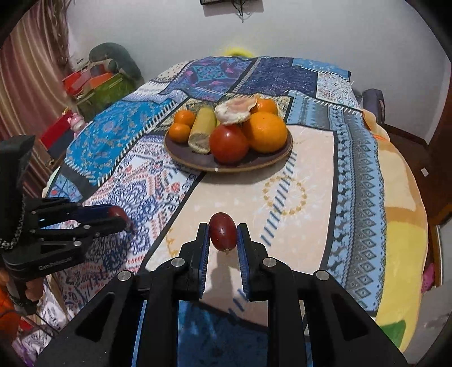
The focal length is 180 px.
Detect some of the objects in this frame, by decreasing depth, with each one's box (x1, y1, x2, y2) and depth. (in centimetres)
1. green box: [77, 73, 135, 122]; 115.5 cm
2. orange fruit: [174, 110, 196, 128]; 25.8 cm
3. orange fruit: [250, 97, 278, 115]; 24.3 cm
4. orange fruit: [168, 123, 191, 143]; 23.9 cm
5. brown plate: [164, 130, 293, 173]; 23.0 cm
6. orange fruit: [242, 112, 288, 153]; 20.5 cm
7. red tomato: [209, 124, 249, 164]; 19.3 cm

